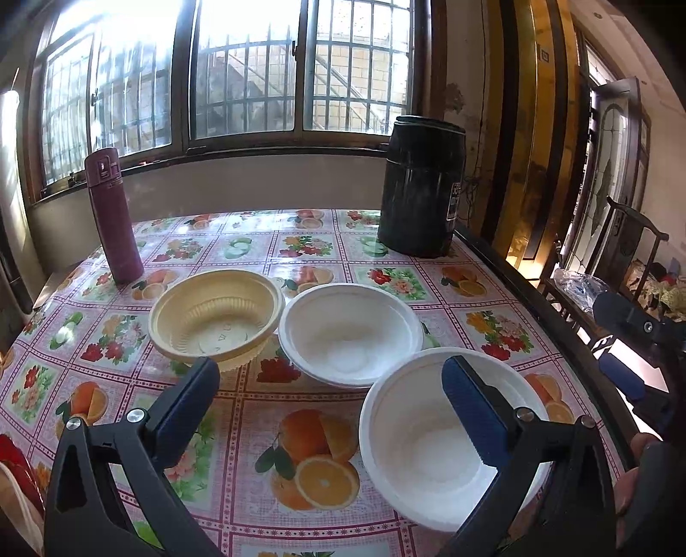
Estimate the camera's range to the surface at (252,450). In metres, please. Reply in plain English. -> The surface at (252,450) appears at a camera distance of 0.172 m.
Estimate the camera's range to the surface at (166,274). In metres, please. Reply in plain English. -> The surface at (166,274) appears at a camera distance of 0.379 m.
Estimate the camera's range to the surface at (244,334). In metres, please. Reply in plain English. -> The surface at (244,334) appears at a camera distance of 0.280 m.
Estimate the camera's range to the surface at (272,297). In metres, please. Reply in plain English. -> The surface at (272,297) appears at a camera distance of 0.274 m.
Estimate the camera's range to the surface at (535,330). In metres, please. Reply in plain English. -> The surface at (535,330) appears at a camera distance of 0.291 m.
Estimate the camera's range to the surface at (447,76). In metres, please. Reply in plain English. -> The surface at (447,76) appears at a camera distance of 0.956 m.
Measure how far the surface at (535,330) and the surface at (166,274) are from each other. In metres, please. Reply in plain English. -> Straight-line distance, the surface at (535,330) to the surface at (166,274): 0.580 m.
